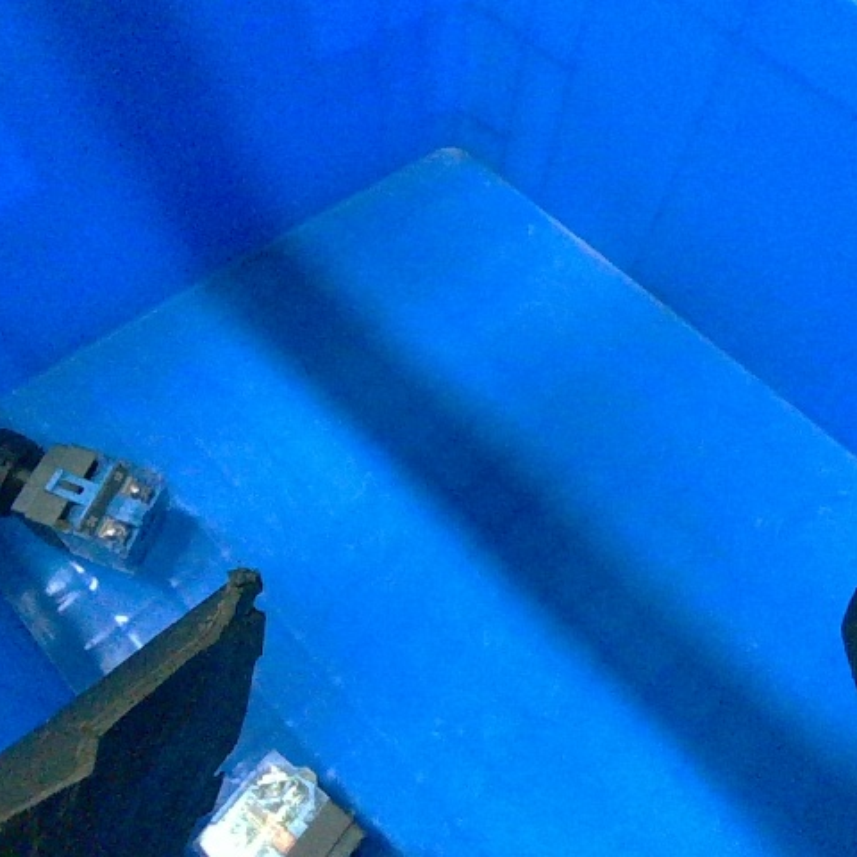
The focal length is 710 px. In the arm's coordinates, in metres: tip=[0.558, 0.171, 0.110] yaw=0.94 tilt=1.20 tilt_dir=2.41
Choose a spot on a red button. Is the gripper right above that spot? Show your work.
Red button: at (31, 481)
Where the gripper would land: (384, 826)
Offset right in the picture ≈ -0.139 m
Offset up in the picture ≈ 0.095 m
Picture right, in the arm's axes = (cos(yaw), sin(yaw)) = (cos(0.94), sin(0.94)) = (0.590, 0.808)
Picture up, in the arm's axes = (-sin(yaw), cos(yaw)) = (-0.808, 0.590)
Move = offset right × picture right + offset up × picture up = -0.139 × (0.590, 0.808) + 0.095 × (-0.808, 0.590) = (-0.159, -0.056) m
Target = tip + move = (0.558, 0.171) + (-0.159, -0.056) = (0.399, 0.115) m
Length of the move = √((-0.159)² + (-0.056)²) = 0.169 m
Lined up (within 0.02 m)? 0.169 ≥ 0.02, so no
